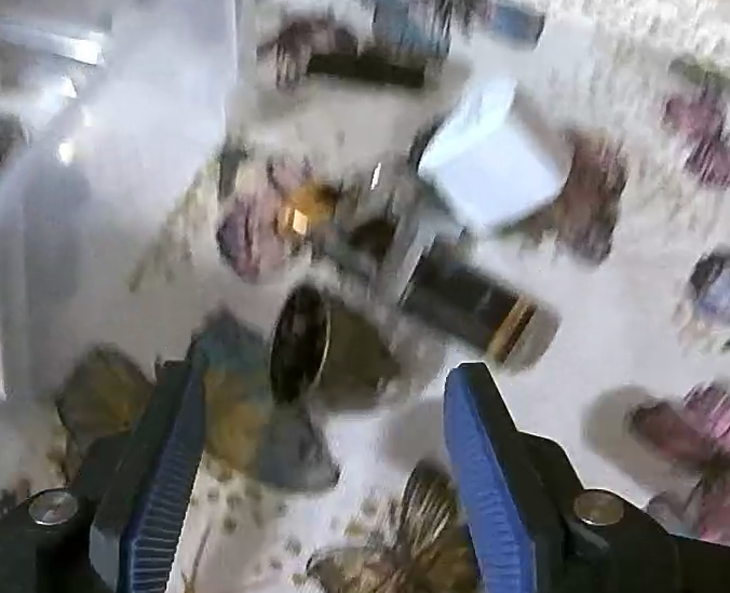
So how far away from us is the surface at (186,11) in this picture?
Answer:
159 millimetres
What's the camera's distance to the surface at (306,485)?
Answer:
162 millimetres
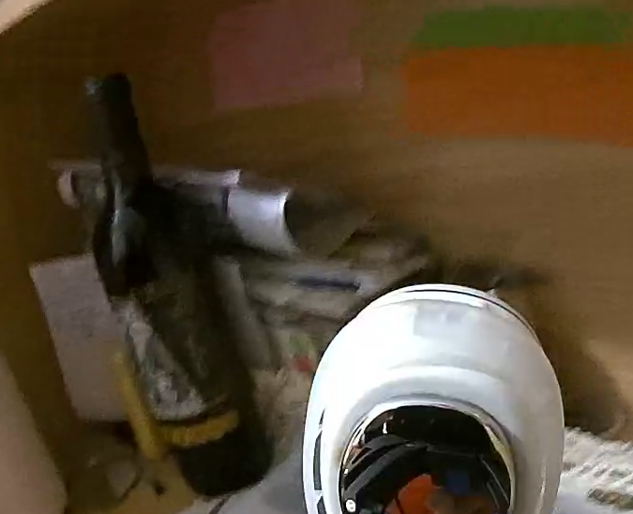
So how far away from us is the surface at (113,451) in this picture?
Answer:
468 millimetres
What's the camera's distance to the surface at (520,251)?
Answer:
393 millimetres
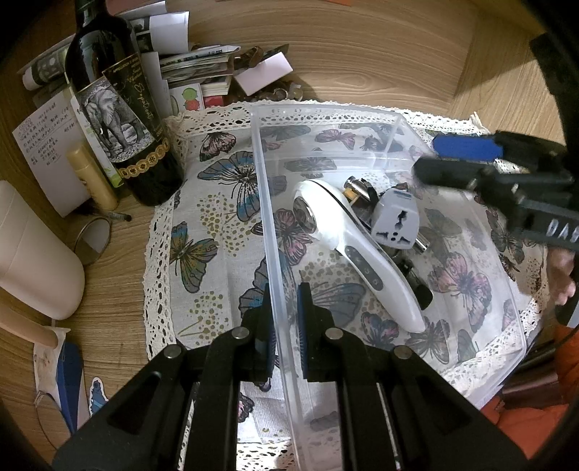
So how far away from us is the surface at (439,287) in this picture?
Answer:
171 millimetres
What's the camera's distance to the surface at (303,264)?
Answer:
180 millimetres
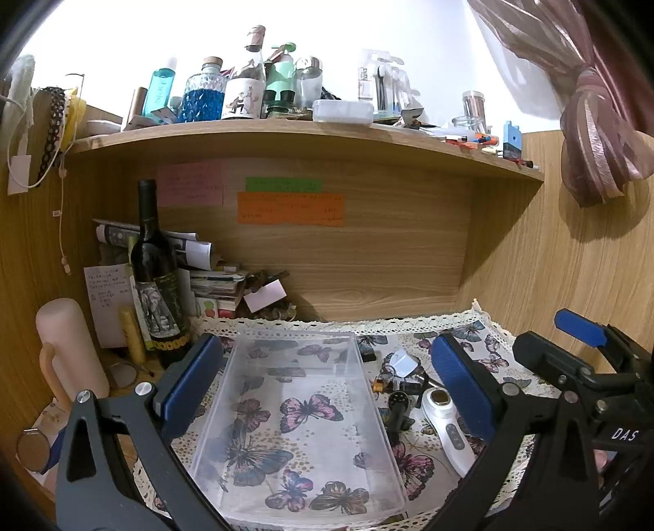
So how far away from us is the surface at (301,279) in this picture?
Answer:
514 millimetres
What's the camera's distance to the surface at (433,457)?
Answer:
204 millimetres
